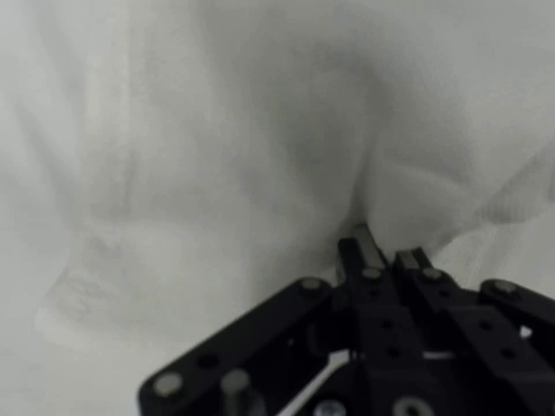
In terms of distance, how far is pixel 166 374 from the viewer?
88 mm

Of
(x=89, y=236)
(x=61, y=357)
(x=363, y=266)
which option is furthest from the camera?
(x=61, y=357)

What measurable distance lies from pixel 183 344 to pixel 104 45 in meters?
0.135

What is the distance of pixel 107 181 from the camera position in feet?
0.585

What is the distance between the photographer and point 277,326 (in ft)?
0.336

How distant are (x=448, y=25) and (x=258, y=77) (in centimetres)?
6.8

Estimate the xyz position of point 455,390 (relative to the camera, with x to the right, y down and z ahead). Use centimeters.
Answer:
(3.6, 3.7, 8.5)

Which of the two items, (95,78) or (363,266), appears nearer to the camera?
(363,266)

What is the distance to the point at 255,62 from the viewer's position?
6.01 inches

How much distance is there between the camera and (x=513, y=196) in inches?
6.27

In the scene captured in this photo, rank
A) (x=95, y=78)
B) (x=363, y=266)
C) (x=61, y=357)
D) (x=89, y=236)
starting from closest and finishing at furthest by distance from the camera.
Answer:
(x=363, y=266) < (x=95, y=78) < (x=89, y=236) < (x=61, y=357)

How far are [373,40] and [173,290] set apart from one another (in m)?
0.133

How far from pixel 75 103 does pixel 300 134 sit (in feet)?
0.293

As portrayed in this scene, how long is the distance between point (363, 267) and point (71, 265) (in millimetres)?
136

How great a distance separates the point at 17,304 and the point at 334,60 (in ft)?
0.633

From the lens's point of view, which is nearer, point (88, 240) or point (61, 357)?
point (88, 240)

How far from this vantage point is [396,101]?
0.483 ft

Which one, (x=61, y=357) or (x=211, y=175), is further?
(x=61, y=357)

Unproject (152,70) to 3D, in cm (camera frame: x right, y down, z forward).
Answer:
(-4.6, -5.1, 15.9)

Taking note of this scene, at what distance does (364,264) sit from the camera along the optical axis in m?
0.140

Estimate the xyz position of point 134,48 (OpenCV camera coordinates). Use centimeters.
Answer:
(-5.2, -5.8, 15.8)

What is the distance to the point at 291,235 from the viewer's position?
173mm

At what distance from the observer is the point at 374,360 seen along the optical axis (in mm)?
85
